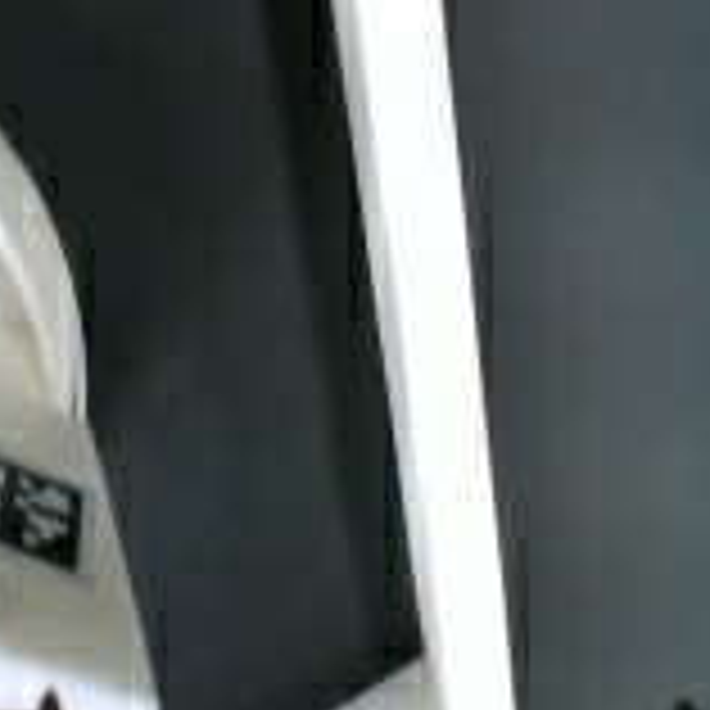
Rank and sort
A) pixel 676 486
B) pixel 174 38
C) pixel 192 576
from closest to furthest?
pixel 174 38
pixel 192 576
pixel 676 486

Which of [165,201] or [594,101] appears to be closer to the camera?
[165,201]

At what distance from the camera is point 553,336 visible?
23.9 cm

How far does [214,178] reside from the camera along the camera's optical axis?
0.651ft

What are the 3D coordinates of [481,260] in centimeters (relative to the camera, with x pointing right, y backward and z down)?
(3.9, -22.6, -1.7)

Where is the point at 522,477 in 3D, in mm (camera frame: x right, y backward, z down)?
(57, -247, 24)

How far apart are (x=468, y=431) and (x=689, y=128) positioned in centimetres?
9.8

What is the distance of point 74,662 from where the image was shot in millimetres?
115

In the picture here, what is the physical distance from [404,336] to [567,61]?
7.5 centimetres

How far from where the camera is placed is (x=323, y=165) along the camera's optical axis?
20.6cm

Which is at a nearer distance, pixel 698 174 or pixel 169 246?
pixel 169 246

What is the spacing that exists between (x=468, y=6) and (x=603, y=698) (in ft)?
0.53

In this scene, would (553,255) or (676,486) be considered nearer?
(553,255)

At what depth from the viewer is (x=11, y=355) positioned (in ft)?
0.57

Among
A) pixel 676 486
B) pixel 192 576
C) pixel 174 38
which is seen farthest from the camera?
pixel 676 486

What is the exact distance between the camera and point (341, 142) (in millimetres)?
206

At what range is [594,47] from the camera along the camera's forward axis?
0.725 ft

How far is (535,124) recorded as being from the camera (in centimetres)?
22.1

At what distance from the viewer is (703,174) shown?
240 millimetres

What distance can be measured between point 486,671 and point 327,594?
5.3 centimetres

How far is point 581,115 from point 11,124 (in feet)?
0.54

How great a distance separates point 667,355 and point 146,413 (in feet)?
0.57

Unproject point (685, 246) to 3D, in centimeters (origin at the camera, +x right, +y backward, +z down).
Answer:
(10.9, -24.4, -2.0)
